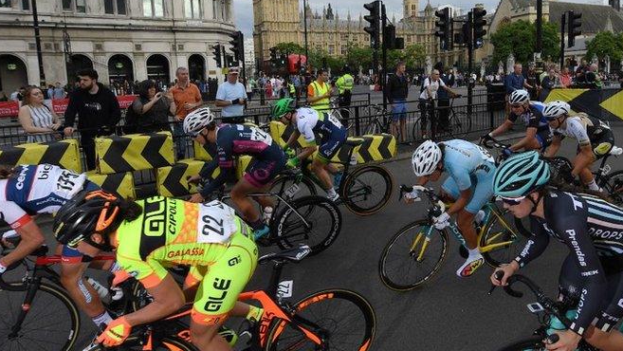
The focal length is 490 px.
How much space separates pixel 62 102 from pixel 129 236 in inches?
833

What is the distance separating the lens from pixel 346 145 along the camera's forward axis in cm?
838

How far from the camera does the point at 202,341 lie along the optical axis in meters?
2.88

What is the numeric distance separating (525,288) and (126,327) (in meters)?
4.01

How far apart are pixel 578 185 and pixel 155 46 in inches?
1276

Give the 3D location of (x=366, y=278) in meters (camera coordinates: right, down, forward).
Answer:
(0.59, 1.08, 5.19)

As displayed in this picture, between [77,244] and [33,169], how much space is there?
1499mm

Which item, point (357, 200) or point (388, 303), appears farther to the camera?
point (357, 200)

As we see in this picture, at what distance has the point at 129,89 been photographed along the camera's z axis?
31477 mm

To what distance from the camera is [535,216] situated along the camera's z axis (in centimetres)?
298

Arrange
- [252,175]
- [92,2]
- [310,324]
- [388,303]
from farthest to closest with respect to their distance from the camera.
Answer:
[92,2] → [252,175] → [388,303] → [310,324]

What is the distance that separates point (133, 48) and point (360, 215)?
30.4 metres

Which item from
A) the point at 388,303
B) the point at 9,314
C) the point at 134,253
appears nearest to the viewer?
the point at 134,253

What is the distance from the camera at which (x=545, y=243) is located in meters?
3.05

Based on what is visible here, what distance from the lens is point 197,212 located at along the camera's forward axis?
2990 mm

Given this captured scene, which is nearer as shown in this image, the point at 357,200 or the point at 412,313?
the point at 412,313

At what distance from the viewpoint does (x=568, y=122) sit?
6422 mm

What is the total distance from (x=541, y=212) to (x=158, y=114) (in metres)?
8.44

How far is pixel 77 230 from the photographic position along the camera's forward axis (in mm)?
2690

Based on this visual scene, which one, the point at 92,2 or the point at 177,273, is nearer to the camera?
the point at 177,273

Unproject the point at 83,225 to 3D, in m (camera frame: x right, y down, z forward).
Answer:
(-1.22, 0.27, 2.71)

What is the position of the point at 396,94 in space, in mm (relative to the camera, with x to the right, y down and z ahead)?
(2220, -2103, 12503)

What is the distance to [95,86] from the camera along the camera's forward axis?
8.48 metres
